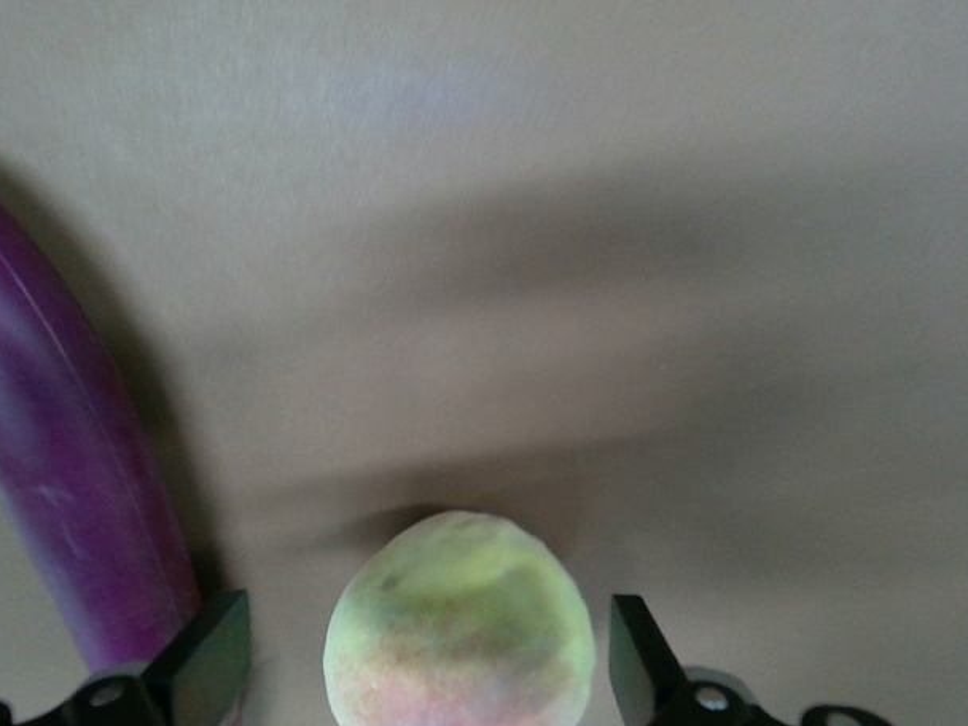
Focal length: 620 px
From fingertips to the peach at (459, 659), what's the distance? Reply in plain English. The gap from the gripper tips to the peach at (459, 659) is around 0.015m.
